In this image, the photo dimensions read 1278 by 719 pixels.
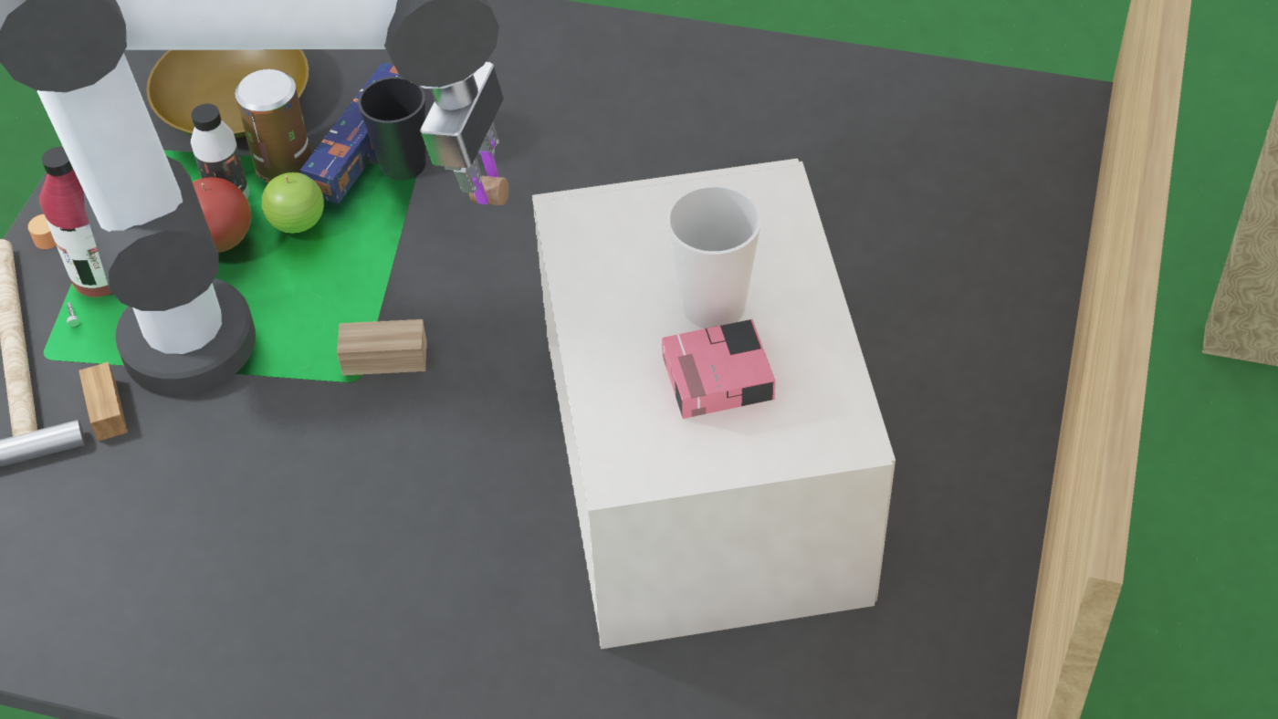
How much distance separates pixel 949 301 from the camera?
1970 mm

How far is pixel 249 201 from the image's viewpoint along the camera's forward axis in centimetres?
209.4

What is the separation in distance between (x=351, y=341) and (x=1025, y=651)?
74.0 centimetres

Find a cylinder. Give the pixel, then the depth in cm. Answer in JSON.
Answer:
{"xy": [494, 190], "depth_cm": 195.0}

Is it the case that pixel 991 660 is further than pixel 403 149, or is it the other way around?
pixel 403 149

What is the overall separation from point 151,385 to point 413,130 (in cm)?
40.0

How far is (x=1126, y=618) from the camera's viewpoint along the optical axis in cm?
267.7

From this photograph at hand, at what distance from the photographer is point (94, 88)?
1627 mm

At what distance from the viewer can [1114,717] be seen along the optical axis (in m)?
2.578

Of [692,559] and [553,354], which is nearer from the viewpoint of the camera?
[692,559]

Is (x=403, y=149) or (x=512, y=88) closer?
(x=403, y=149)

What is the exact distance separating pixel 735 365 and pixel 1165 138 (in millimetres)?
427

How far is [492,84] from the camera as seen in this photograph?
1.890 metres

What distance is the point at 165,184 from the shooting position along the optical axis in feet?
5.761

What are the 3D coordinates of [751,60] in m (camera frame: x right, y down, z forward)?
(0.135, -0.357, 2.218)

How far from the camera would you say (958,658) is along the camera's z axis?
1.698 metres

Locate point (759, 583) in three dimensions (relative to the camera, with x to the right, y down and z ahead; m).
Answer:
(0.108, 0.202, 1.673)

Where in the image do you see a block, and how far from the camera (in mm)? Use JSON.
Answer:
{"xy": [382, 347], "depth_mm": 1905}

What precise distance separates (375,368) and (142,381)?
0.239 m
